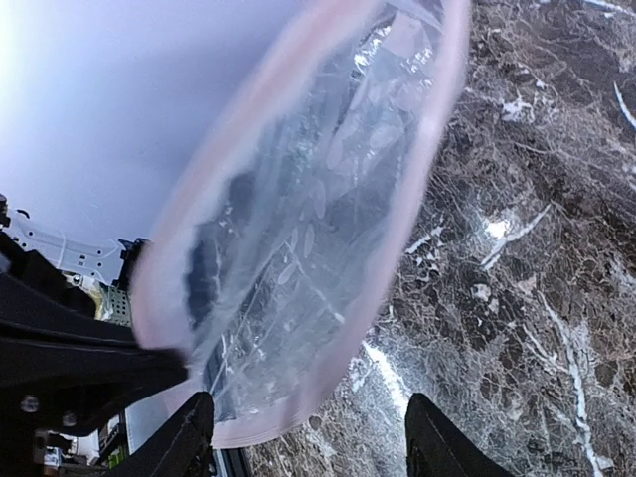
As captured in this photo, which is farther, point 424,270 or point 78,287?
point 424,270

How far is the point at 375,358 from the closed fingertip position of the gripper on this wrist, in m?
0.202

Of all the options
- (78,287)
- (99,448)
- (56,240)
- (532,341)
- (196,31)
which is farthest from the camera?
(99,448)

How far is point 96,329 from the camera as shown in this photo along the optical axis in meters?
0.086

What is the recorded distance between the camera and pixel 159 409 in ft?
1.846

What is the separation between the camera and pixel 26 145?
1.640ft

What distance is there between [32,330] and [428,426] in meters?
0.118

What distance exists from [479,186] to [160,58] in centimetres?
54.5

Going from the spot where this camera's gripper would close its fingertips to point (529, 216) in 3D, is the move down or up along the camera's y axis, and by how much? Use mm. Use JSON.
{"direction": "up", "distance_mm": 69}

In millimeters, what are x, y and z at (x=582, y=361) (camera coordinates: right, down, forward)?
(176, 78, 160)

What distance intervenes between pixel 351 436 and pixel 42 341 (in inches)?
10.50

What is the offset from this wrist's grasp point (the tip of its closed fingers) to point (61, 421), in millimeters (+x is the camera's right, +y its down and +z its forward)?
(-98, 20, 2)

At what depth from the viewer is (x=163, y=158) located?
645 millimetres

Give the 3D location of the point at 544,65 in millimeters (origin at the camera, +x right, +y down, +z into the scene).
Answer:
(210, -155, 226)

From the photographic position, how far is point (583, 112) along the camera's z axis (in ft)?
0.637

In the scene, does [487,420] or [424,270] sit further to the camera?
[424,270]

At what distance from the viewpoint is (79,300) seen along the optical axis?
5.50 inches

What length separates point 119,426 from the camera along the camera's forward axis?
681 mm

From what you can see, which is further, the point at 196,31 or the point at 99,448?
the point at 99,448

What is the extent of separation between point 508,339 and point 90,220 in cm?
81.5

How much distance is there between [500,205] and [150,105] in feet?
1.934

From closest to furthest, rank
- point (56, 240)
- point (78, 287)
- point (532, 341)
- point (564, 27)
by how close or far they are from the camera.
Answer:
point (78, 287) < point (532, 341) < point (564, 27) < point (56, 240)

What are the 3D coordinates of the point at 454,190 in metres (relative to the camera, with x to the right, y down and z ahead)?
(0.125, -0.042, 0.271)

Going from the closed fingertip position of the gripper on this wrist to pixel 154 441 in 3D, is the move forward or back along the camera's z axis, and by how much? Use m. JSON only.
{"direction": "back", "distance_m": 0.030}

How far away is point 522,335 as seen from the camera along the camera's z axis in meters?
0.197

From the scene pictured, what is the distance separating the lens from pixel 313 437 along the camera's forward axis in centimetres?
29.8

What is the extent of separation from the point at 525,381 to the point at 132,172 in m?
0.728
